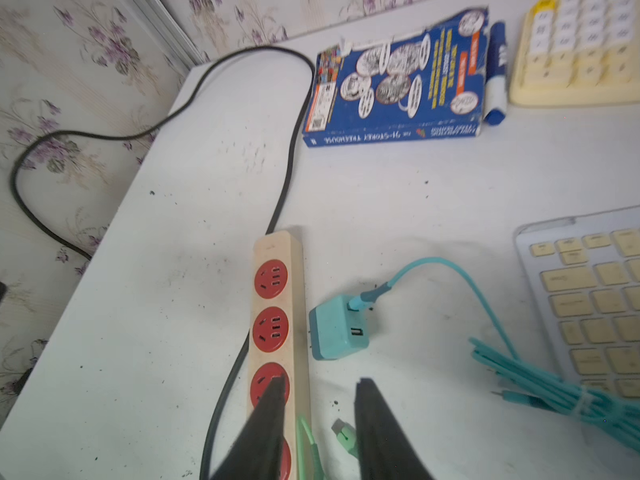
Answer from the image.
Query: Need depth of the spot at pixel [76, 279] from the camera.
[a] 48.3 cm
[b] 95.6 cm
Result: [a]
Query: I want to know how far the spot at pixel [59, 393] is from the camera.
[a] 63.3 cm
[b] 35.7 cm
Result: [b]
Query: Is the spot at pixel [310, 158] more remote from the camera than the spot at pixel [448, 183]?
[a] Yes
[b] No
Result: [a]
Query: Report the depth value at the spot at pixel [347, 137].
[a] 22.6 cm
[b] 32.6 cm
[c] 47.0 cm
Result: [b]
Query: What is the depth value of the spot at pixel [63, 440]?
[a] 32.3 cm
[b] 47.5 cm
[c] 102.6 cm
[d] 69.8 cm
Result: [a]
